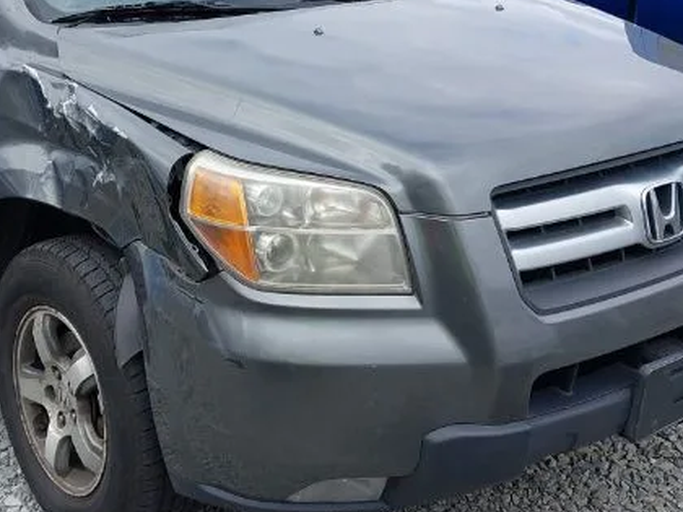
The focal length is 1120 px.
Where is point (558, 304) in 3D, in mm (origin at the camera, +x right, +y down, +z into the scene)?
(443, 98, 2404)

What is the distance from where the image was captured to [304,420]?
7.46 feet

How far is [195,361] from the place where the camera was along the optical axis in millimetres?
2290

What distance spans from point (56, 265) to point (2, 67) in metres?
0.56

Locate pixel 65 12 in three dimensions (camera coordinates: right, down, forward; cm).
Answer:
(-72, -64, 285)

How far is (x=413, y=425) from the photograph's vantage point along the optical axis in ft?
7.55

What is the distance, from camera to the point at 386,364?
7.39ft

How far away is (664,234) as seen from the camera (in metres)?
2.60

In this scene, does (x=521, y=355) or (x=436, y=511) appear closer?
(x=521, y=355)

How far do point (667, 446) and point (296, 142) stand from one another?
1790mm

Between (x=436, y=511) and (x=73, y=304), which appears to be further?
(x=436, y=511)

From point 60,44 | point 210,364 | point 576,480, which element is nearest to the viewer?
point 210,364

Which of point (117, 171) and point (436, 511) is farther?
point (436, 511)

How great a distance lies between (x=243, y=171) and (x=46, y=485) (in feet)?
3.78

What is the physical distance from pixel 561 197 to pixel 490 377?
1.39 ft

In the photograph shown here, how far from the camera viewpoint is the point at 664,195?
2614 millimetres

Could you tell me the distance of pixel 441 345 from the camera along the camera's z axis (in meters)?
2.28

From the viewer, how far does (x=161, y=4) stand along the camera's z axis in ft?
9.74

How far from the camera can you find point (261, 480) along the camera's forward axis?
2.36 m

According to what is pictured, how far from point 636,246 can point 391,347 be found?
0.66m

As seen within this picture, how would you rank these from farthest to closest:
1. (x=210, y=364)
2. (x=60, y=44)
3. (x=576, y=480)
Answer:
(x=576, y=480) → (x=60, y=44) → (x=210, y=364)

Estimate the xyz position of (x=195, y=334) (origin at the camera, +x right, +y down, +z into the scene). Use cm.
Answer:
(-29, 16, 228)

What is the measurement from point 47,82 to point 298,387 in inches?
39.5
